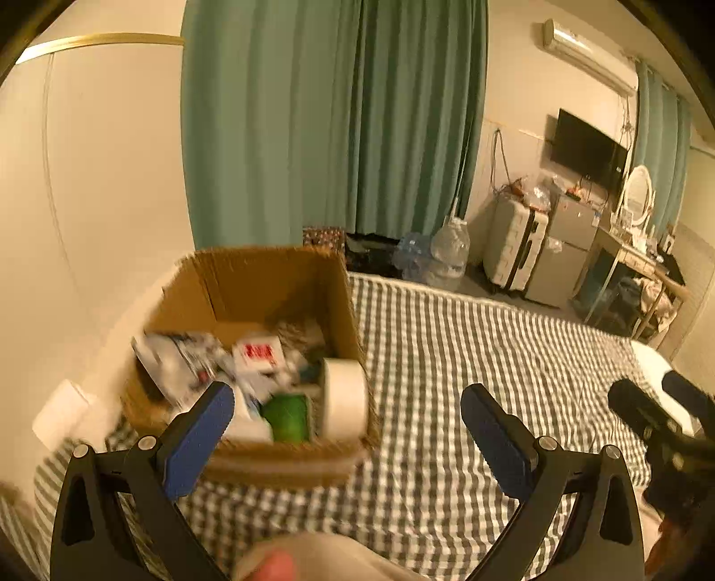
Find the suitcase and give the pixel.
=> column 513, row 250
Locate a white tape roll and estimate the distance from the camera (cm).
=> column 344, row 397, 19.7 cm
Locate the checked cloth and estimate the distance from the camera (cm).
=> column 469, row 357, 42.1 cm
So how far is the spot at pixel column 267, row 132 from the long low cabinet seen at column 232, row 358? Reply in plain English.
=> I can't tell, because I don't see any long low cabinet.
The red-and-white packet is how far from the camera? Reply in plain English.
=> Maybe 32.1 cm.
